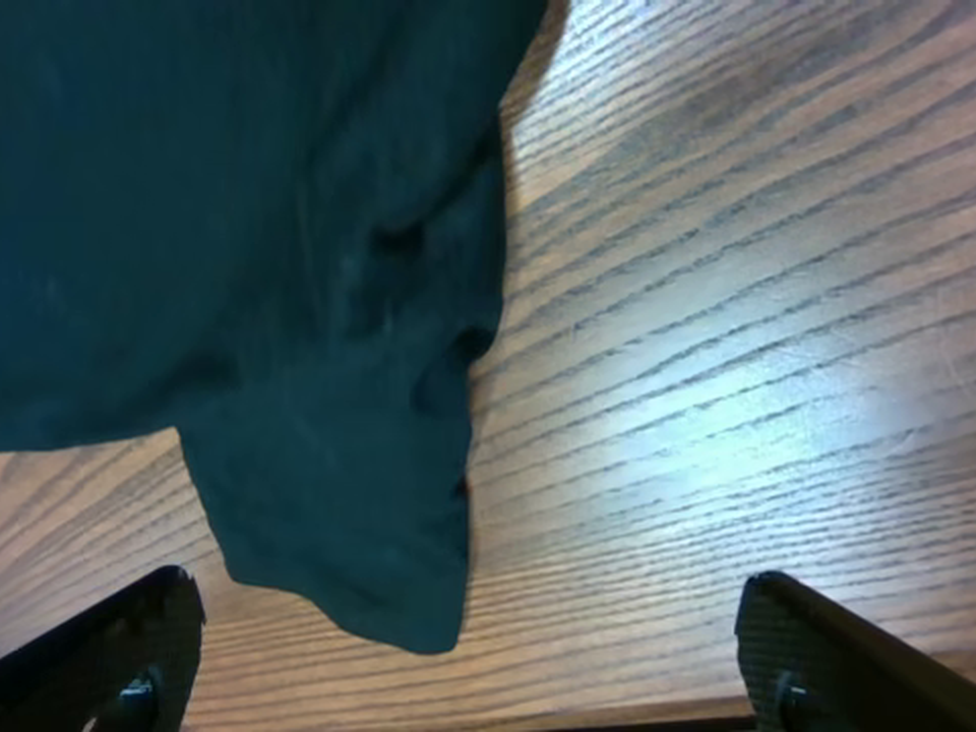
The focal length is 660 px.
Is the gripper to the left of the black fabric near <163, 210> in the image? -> No.
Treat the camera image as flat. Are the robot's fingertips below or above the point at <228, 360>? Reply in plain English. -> In the camera image, the robot's fingertips are below the point at <228, 360>.
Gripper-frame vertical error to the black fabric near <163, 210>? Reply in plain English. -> Go 29 mm up.
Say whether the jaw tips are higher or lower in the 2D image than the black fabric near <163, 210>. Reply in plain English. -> In the 2D image, the jaw tips appear lower than the black fabric near <163, 210>.
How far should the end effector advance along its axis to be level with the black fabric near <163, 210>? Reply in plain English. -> I'd say 138 mm.
